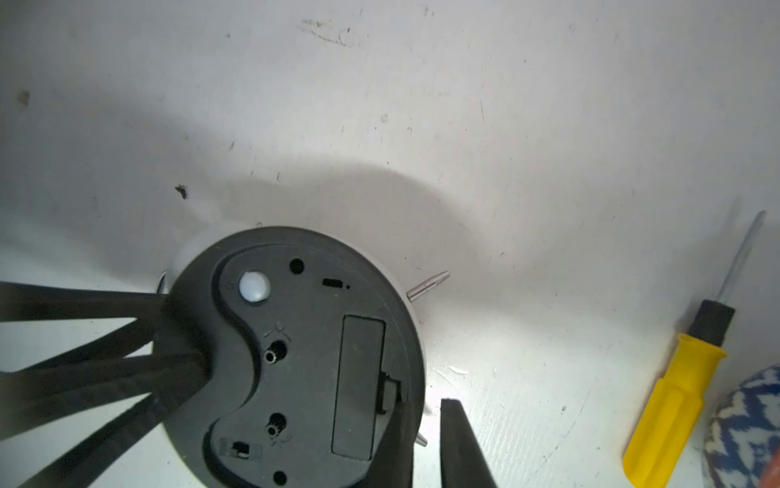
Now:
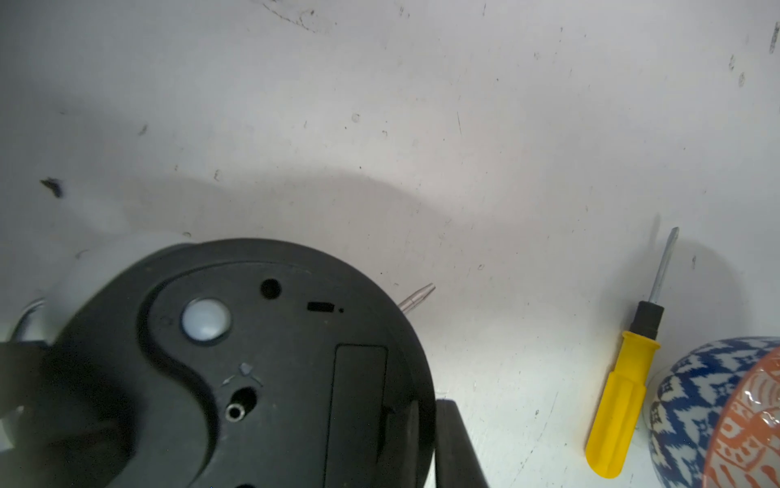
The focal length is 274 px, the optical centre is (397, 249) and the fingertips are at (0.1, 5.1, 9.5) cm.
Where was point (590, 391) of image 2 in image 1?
[632, 396]
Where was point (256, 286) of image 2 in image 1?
[287, 263]
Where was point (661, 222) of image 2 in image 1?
[742, 205]
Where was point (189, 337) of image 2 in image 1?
[243, 298]
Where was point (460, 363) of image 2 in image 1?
[479, 347]
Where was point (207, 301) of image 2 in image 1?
[254, 273]
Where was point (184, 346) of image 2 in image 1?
[240, 305]
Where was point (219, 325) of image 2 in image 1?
[262, 291]
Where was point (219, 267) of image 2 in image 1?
[262, 248]
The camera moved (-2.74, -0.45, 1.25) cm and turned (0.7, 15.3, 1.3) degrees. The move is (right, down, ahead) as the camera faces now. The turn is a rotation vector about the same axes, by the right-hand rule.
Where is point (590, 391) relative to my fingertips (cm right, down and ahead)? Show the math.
In image 1: (632, 396)
Lens distortion: small
With the camera's turn undone = (632, 396) rotated by (-0.7, -15.3, -1.3) degrees = (530, 372)
Disparity in x = 530 - 590 = -60 px
Pixels from centre = 530 - 397 = 133 px
Depth = (focal length * move right - pixels from centre * move ahead) / disparity = (274 * (-2.74) - 133 * 1.25) / (-60) = (-750.76 - 166.25) / (-60) = -917.01 / (-60) = 15.3 cm
Right of the camera: about 10.8 cm
Down from the camera: about 7.4 cm
Offset = (right, down, depth) - fingertips = (10.8, 7.4, 15.3) - (0.1, 5.1, 9.5) = (10.7, 2.3, 5.8) cm
Between the fingers? no
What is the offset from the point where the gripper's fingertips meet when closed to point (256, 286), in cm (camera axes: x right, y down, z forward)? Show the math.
In image 1: (287, 263)
Lens distortion: small
With the camera's turn undone = (287, 263) rotated by (-0.7, -15.3, -1.3) degrees = (190, 273)
Disparity in x = 190 - 256 = -66 px
Pixels from centre = 190 - 397 = -207 px
Depth = (focal length * move right - pixels from centre * move ahead) / disparity = (274 * (-2.74) - (-207) * 1.25) / (-66) = (-750.76 - (-258.75)) / (-66) = -492.01 / (-66) = 7.5 cm
Right of the camera = (x - centre x) * depth / focal length = (256 - 397) * 7.5 / 274 = -3.9 cm
Down from the camera = (y - centre y) * depth / focal length = (286 - 249) * 7.5 / 274 = 1.0 cm
Offset = (right, down, depth) - fingertips = (-3.9, 1.0, 7.5) - (0.1, 5.1, 9.5) = (-4.0, -4.1, -2.0) cm
Between the fingers? no
